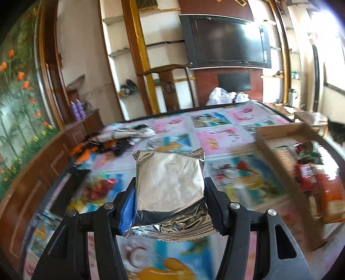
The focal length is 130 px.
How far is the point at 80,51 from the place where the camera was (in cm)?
108.2

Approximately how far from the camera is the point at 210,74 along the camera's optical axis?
1389 mm

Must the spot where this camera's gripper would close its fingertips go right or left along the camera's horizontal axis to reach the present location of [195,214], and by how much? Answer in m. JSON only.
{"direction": "right", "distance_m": 0.018}

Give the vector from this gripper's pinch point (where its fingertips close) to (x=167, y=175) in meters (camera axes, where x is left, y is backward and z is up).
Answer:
(0.003, 0.022, 0.009)

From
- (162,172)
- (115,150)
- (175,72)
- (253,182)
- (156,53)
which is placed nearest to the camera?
(162,172)

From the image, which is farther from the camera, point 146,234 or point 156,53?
point 156,53

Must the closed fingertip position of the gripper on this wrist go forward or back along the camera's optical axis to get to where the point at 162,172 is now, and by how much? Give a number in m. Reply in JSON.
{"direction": "back", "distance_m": 0.020}

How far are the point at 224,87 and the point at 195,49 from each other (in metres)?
0.60

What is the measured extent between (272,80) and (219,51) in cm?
111.4

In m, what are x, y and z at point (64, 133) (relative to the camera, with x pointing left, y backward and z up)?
(1.059, -0.984, 0.117)

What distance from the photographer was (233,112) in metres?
0.48

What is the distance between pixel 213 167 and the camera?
0.839 feet

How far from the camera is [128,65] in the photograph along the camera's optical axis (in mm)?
1255

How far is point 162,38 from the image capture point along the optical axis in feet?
3.76

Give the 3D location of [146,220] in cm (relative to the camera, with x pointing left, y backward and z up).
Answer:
(1.9, -8.6, -5.6)

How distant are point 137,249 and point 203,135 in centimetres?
31.9

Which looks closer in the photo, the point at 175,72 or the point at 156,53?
the point at 156,53

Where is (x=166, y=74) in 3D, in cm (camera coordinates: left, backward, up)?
(4.5, -98.2, 57.7)

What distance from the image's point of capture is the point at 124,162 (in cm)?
33.0

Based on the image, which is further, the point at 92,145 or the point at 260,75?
the point at 260,75

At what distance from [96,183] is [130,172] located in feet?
0.27

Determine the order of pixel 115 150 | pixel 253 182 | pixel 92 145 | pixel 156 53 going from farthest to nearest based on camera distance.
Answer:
pixel 156 53
pixel 92 145
pixel 115 150
pixel 253 182

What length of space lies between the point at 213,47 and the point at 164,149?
56.73 inches

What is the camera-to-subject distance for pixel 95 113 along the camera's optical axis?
143.4 cm

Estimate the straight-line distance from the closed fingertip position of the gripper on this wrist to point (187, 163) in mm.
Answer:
26

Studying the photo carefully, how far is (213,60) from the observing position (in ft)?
4.01

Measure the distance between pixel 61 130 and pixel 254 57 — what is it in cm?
240.8
